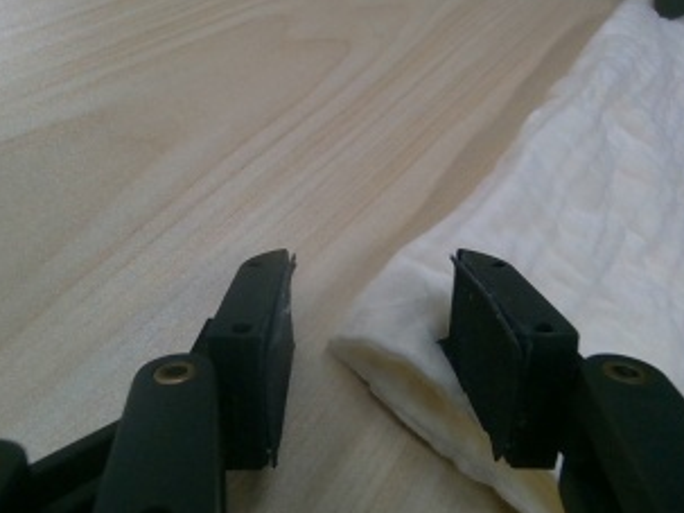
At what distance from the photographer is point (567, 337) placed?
0.069 meters

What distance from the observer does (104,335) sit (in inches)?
3.99

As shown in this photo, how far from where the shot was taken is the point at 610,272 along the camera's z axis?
0.145m

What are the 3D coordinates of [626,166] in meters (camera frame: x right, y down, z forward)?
(0.098, -0.031, 0.172)

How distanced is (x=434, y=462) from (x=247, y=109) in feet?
0.354

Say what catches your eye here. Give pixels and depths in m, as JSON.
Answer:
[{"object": "towel", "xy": [662, 193], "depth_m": 0.173}]

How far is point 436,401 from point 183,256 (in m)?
0.066

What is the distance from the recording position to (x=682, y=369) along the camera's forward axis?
0.410ft

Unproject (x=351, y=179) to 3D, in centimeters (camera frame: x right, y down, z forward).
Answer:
(0.2, -2.2, 14.3)

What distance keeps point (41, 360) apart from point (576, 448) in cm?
9.7

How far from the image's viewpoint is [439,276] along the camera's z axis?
100 millimetres

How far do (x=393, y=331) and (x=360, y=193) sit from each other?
0.193ft

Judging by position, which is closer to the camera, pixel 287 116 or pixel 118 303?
pixel 118 303

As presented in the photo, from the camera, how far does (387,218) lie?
0.140 metres

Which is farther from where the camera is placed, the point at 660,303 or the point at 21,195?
the point at 660,303

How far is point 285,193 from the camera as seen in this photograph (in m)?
0.134

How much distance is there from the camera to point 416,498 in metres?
0.104

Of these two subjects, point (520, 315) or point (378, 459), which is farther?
point (378, 459)
